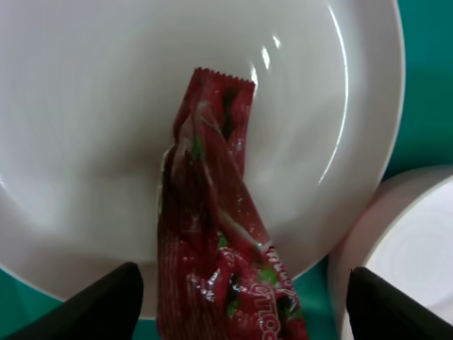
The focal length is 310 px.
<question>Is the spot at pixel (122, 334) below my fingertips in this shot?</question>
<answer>yes</answer>
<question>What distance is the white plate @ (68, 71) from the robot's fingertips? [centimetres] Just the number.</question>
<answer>10.9</answer>
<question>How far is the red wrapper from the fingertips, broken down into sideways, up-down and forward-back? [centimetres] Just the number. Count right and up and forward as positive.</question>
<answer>(-0.5, -0.6, -0.2)</answer>
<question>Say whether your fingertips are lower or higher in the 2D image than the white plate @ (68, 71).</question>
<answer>lower</answer>
